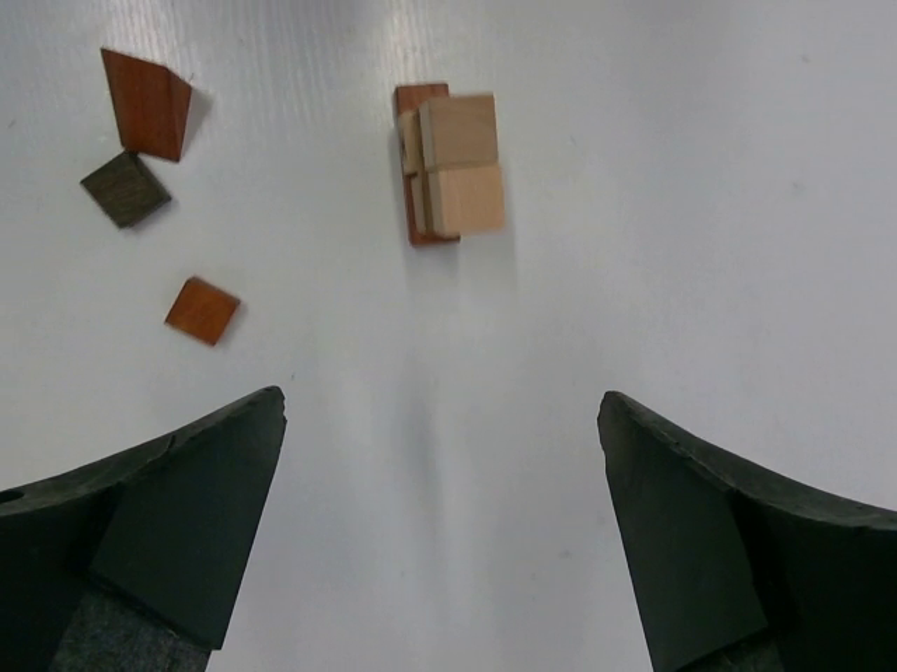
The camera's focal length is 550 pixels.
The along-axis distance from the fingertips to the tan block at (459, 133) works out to 14.0 cm.
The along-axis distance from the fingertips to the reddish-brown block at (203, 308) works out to 12.5 cm.
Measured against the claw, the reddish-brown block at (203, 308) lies left.
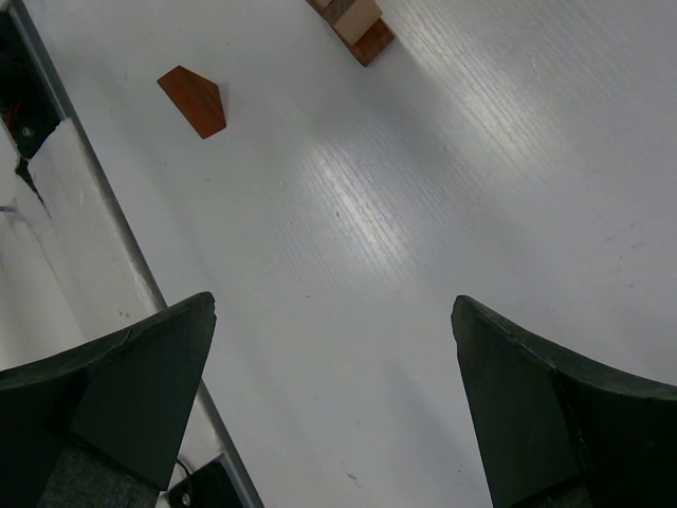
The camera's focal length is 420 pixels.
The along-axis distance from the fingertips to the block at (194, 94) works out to 24.2 cm.
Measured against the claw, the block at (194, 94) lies left.
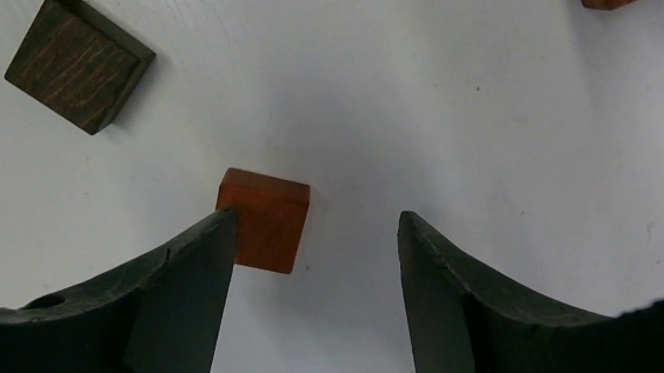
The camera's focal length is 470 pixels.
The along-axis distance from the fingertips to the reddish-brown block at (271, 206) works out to 0.5 cm.
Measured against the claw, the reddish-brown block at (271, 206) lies left.
